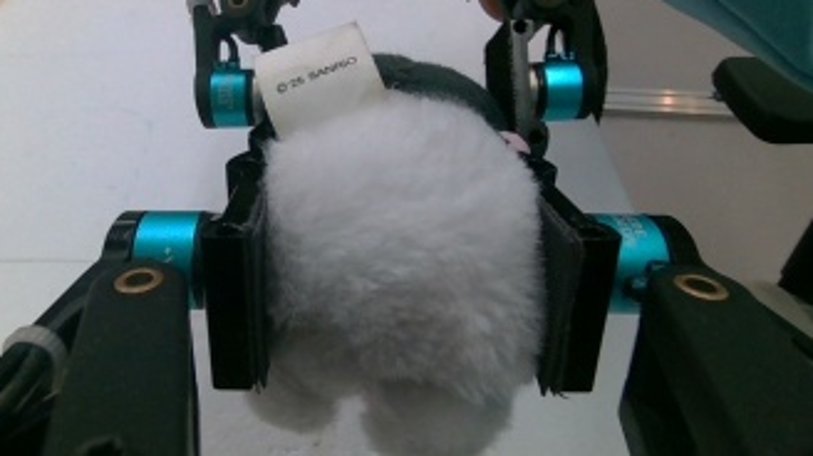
Query: From the white label near column 318, row 80 to the white fluff near column 407, row 293: what is the 3D move in camera-relative left/right, up/down and forward/back? I need it in millimetres. Use signs: + is right and up and forward.
Result: +13, -34, -24
Query: Is the white label more than 9 mm in width? Return a boolean.
Result: True
